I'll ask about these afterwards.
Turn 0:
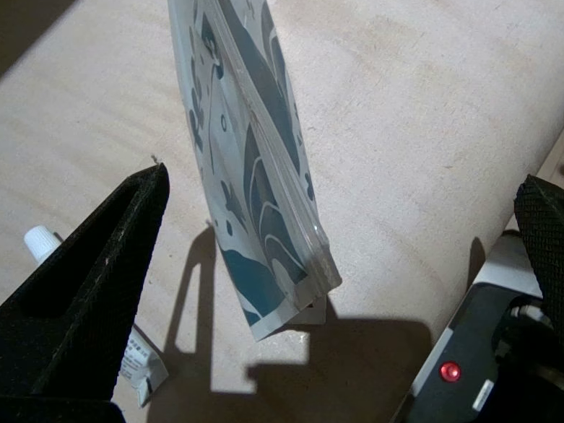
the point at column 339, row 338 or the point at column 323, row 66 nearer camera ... point at column 339, row 338
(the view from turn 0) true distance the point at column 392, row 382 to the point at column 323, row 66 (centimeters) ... 12.3
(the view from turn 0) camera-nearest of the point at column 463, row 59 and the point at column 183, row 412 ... point at column 183, row 412
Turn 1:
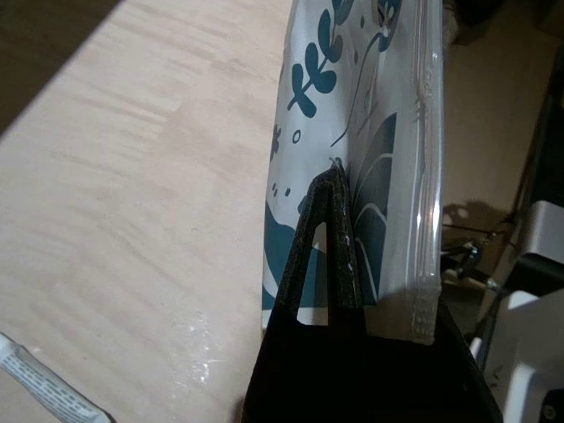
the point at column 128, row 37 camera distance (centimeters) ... 30.8
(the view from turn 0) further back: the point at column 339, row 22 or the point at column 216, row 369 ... point at column 339, row 22
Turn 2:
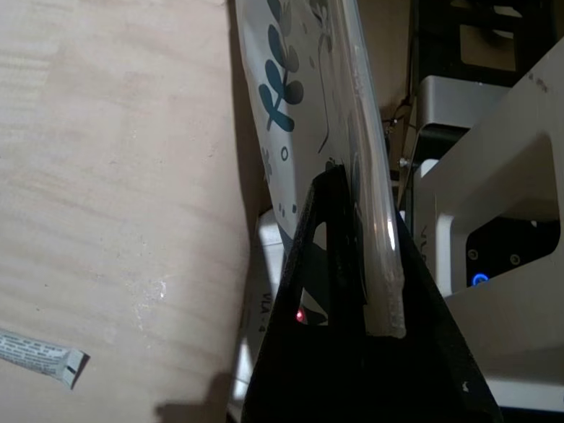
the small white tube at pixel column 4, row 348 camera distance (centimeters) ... 21.4
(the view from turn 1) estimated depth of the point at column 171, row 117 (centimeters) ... 28.8
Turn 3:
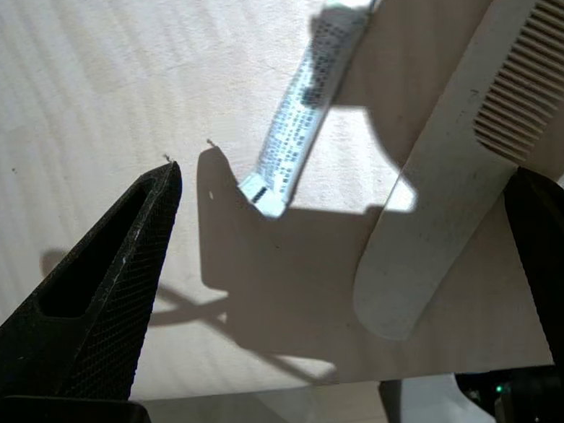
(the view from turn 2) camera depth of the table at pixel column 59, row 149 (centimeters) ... 25.9
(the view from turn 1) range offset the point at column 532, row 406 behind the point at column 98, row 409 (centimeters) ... 8.2
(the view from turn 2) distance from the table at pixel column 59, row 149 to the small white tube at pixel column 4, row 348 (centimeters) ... 10.4
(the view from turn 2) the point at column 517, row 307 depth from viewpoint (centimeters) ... 22.6
